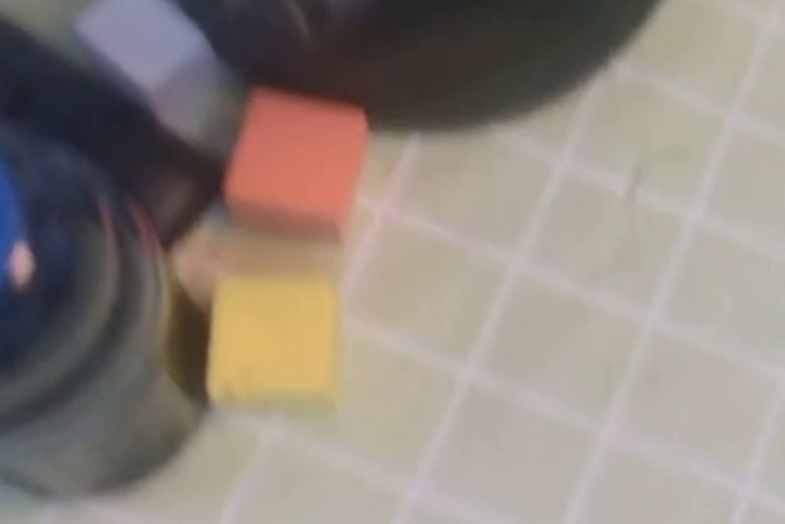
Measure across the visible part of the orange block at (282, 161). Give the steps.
Actual size ≈ 3.6 cm
Edges: (234, 152), (356, 177)
Size in the image = sqrt((356 - 234)^2 + (177 - 152)^2) = 125 px
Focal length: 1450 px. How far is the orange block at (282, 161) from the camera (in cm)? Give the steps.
Depth = focal length * actual size / size in the image = 1450 * 3.6 / 125 = 41.8 cm
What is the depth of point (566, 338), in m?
0.449
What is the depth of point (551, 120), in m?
0.474
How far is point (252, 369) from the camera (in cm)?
39.5
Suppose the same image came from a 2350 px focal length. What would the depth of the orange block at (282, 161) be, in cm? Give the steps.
Depth = focal length * actual size / size in the image = 2350 * 3.6 / 125 = 67.7 cm
